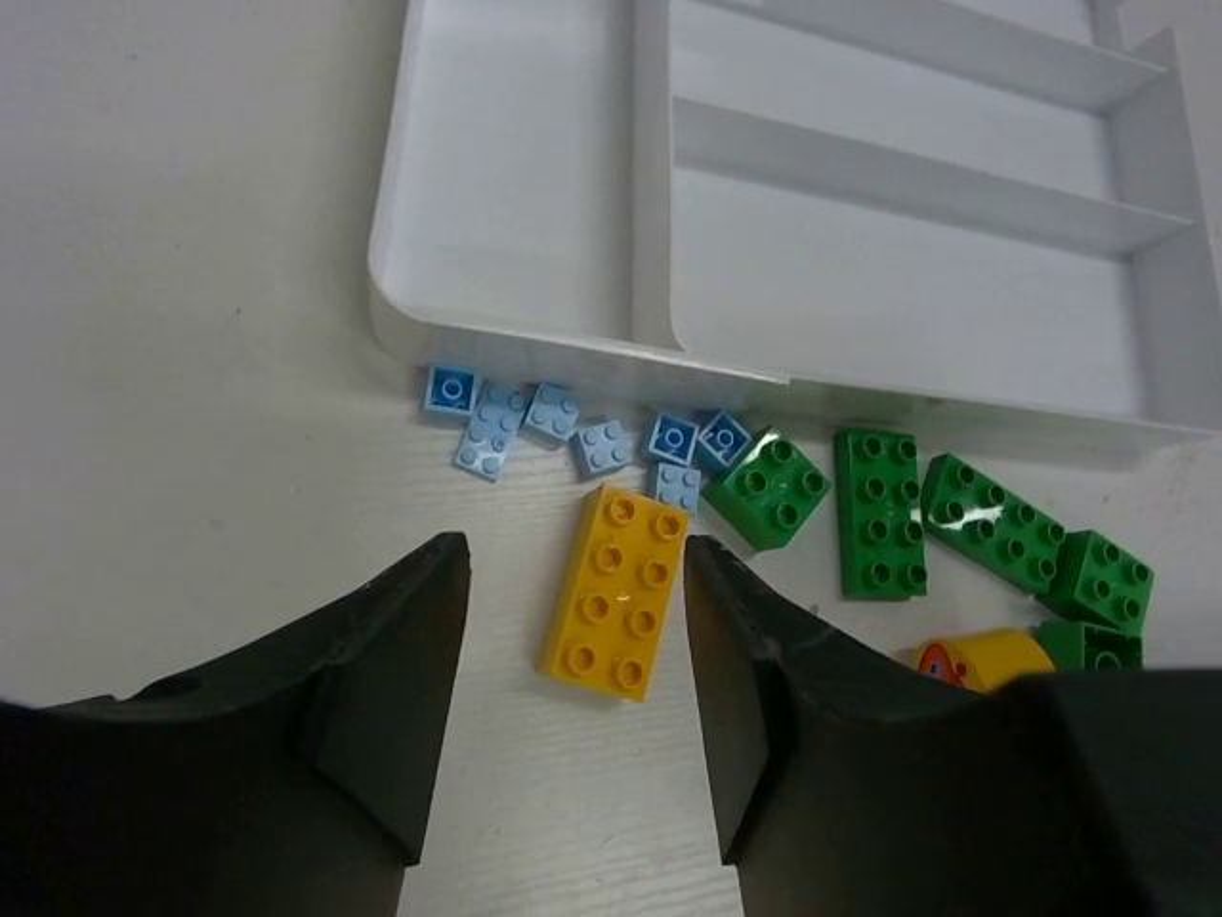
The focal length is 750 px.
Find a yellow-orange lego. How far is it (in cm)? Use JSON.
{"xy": [621, 572], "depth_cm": 24.0}
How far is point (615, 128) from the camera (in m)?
0.292
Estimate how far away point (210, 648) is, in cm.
21.7
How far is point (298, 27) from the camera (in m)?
0.264
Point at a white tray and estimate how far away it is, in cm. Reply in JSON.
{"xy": [913, 214], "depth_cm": 32.9}
